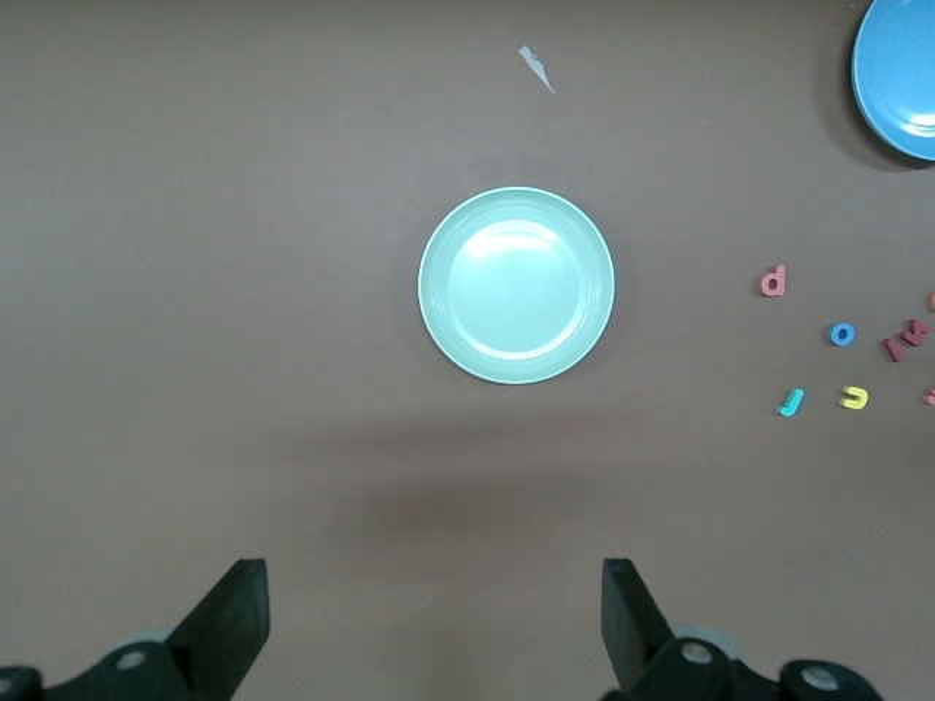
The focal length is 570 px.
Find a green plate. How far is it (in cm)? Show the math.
Location: (517, 266)
Edge pixels: (515, 187), (515, 383)
Size in pixels = 383 − 187 = 196 px
Physical size ≈ 19.7 cm
Depth = focal length × physical size ÷ size in pixels = 570 × 19.7 ÷ 196 = 57.3 cm
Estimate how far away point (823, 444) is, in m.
0.623
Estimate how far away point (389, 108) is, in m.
0.571
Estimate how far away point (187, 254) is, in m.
0.583
